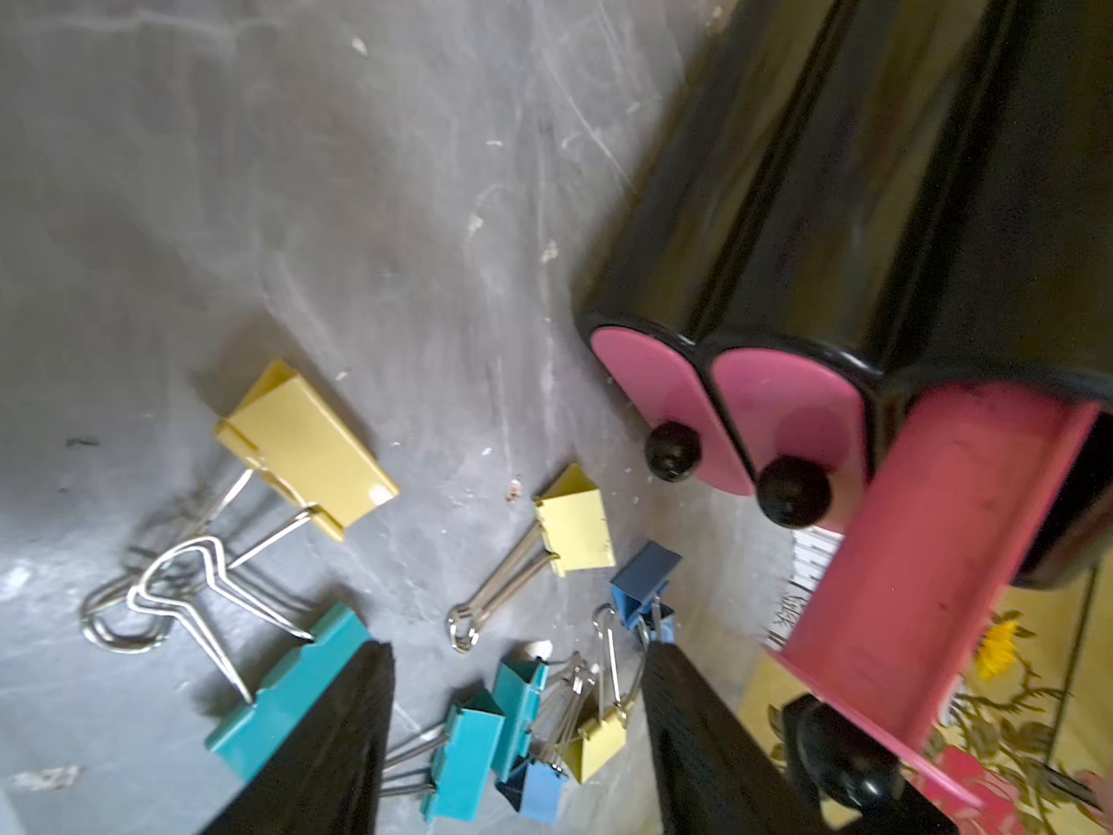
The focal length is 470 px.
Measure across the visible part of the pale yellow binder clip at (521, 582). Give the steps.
Physical span ≈ 9.7 cm
Edge pixels: (455, 648), (602, 504)
Span in pixels = √((602 - 455)² + (648 - 504)²) = 206 px
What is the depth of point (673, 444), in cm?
24.7
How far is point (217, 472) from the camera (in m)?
0.134
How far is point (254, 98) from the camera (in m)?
0.121
